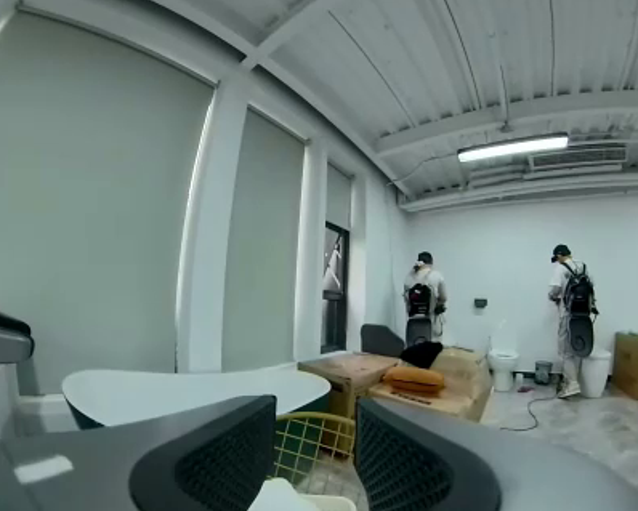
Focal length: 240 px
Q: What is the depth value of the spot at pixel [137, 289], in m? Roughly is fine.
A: 1.08 meters.
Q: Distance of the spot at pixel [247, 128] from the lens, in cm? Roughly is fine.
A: 174 centimeters.
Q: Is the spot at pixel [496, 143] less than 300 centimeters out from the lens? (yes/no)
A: Yes.
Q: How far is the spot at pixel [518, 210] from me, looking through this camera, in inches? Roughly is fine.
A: 109 inches.
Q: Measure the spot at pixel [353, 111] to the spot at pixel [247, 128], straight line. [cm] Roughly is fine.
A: 112 centimeters.
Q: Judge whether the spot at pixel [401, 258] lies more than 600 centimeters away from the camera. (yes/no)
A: No.
